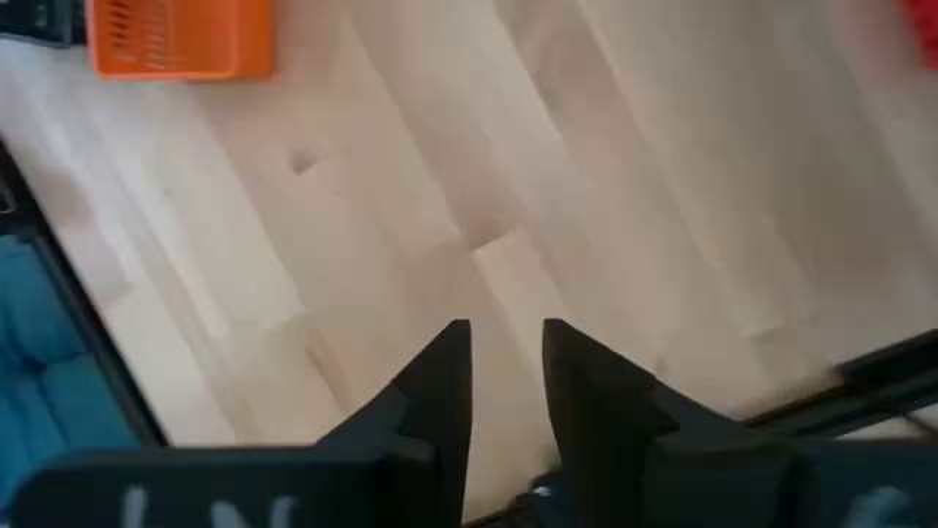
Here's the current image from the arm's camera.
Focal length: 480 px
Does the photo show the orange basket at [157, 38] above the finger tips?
yes
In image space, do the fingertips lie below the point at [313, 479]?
no
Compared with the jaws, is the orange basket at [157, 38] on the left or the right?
left
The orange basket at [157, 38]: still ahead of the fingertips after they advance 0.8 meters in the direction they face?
no
